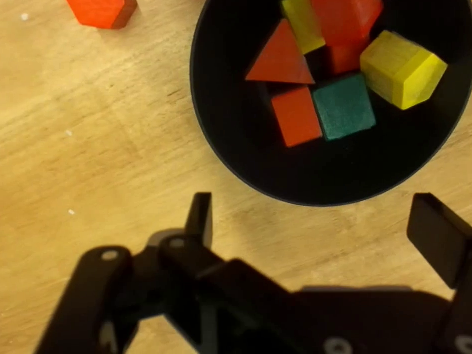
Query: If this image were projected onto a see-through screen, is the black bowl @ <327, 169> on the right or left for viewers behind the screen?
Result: Left.
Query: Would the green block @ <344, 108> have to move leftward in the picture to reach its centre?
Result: Yes.
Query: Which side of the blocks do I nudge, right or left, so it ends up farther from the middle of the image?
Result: Left.
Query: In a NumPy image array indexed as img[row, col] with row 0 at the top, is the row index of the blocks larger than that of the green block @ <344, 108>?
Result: No.
